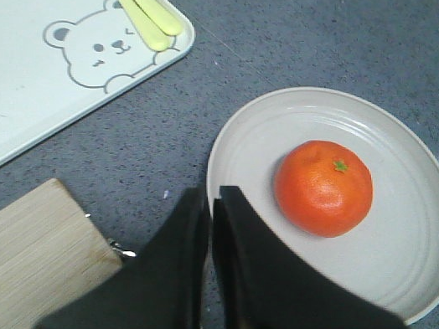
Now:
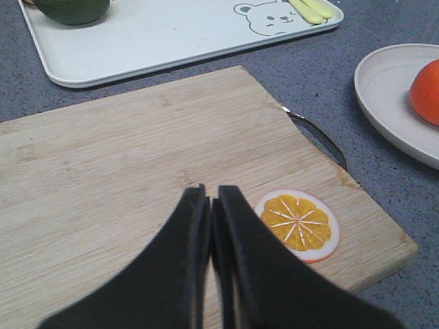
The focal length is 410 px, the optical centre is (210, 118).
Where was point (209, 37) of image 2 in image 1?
[9, 108]
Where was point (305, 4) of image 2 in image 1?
[144, 13]
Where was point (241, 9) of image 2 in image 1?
[55, 35]
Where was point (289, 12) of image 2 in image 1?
[124, 29]
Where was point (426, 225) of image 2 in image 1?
out of view
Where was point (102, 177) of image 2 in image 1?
out of view
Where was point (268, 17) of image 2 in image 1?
[95, 47]
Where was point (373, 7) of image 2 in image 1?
out of view
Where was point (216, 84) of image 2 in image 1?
[17, 231]
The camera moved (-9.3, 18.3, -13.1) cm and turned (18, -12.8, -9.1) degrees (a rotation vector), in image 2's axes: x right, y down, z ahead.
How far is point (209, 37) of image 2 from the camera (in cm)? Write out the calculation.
Same point in image 1: (9, 108)
Lens distortion: small
Without the rotation = (9, 108) rotated by (-18, 12.8, 9.1) degrees = (103, 212)
Parallax in y = 212 - 37 = 175 px
Pixels from centre = 212 - 118 = 94 px
Depth = (focal length * move down - pixels from centre * move ahead) / parallax = (410 * 18.3 - 94 * (-13.1)) / 175 = (7503 - (-1231.4)) / 175 = 8734.4 / 175 = 49.9 cm
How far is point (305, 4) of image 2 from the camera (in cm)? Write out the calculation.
Same point in image 1: (144, 13)
Lens distortion: small
Without the rotation = (144, 13) rotated by (-18, 12.8, 9.1) degrees = (244, 143)
Parallax in y = 143 - 4 = 139 px
Pixels from centre = 143 - 118 = 25 px
Depth = (focal length * move down - pixels from centre * move ahead) / parallax = (410 * 18.3 - 25 * (-13.1)) / 139 = (7503 - (-327.5)) / 139 = 7830.5 / 139 = 56.3 cm
